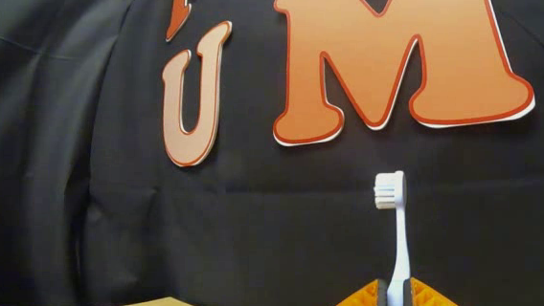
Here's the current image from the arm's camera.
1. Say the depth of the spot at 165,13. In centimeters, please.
approximately 87.8 cm
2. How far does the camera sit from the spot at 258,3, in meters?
approximately 0.552 m
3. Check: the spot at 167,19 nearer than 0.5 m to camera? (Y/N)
N
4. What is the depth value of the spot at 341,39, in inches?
approximately 16.4 in
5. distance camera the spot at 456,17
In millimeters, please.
approximately 305 mm
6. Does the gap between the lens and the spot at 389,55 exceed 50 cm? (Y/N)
N
